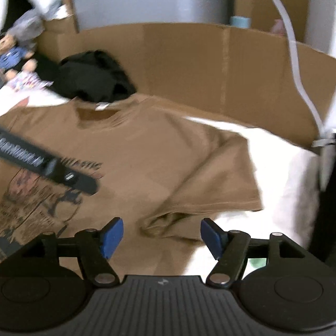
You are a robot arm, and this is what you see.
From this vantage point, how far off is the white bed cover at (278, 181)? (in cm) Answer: In camera coordinates, the white bed cover at (278, 181) has a depth of 28.5cm.
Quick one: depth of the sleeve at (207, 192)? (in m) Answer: The sleeve at (207, 192) is at a depth of 0.276m.
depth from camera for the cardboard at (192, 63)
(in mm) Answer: The distance between the lens and the cardboard at (192, 63) is 399mm.
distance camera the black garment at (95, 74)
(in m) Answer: The black garment at (95, 74) sits 0.488m from the camera.
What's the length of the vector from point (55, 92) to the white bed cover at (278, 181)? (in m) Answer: A straight line from point (55, 92) to the white bed cover at (278, 181) would be 0.668m long.
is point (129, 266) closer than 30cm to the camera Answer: yes
